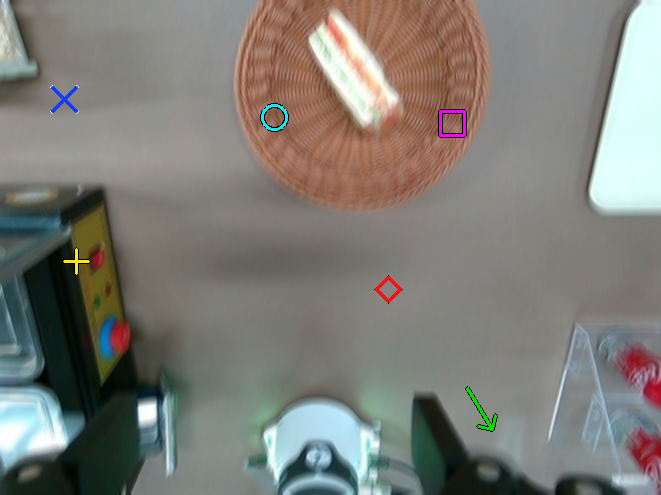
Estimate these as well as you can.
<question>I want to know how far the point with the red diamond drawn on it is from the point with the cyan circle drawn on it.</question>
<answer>30 cm</answer>
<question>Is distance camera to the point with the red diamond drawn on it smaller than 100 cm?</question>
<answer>Yes</answer>
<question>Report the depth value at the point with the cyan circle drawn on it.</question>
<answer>59 cm</answer>
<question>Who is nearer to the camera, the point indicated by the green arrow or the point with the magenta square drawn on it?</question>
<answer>The point with the magenta square drawn on it</answer>
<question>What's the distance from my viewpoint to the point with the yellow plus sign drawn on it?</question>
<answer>56 cm</answer>
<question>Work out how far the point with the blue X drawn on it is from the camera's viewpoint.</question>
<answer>59 cm</answer>
